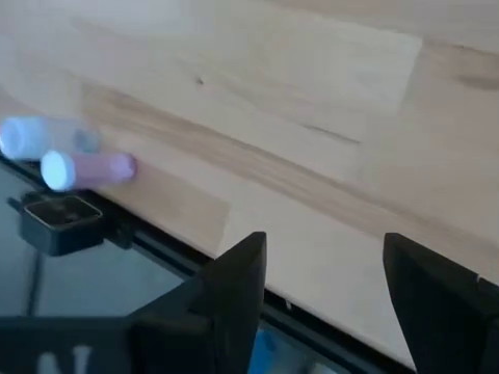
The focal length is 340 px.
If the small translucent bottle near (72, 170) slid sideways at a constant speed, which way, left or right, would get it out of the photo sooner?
left
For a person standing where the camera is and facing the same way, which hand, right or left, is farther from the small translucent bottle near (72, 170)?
right
